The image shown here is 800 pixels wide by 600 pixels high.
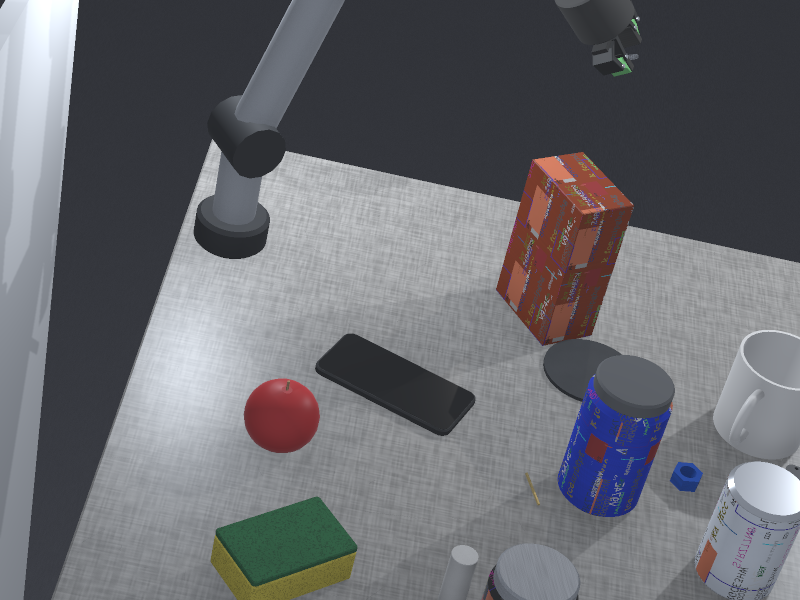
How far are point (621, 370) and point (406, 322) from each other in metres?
0.30

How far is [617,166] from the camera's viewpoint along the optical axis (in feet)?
12.54

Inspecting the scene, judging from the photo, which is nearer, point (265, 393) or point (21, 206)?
point (265, 393)

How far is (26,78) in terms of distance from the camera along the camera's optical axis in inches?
70.12

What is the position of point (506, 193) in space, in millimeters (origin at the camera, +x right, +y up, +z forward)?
(214, 214, 3661)

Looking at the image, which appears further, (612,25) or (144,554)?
(612,25)

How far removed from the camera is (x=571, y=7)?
6.370ft

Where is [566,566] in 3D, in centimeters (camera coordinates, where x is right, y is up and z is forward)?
(13.6, -21.7, 148.2)

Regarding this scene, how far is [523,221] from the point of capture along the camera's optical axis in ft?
6.08

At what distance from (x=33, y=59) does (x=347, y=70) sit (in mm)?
2152

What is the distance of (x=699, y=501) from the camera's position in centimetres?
172.0

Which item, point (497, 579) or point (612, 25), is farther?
point (612, 25)

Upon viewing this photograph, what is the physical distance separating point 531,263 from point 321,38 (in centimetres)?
31.4

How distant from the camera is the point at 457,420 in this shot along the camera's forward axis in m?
1.73

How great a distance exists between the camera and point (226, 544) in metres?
1.51

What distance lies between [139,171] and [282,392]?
191.7cm

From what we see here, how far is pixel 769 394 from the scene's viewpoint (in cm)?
174.1
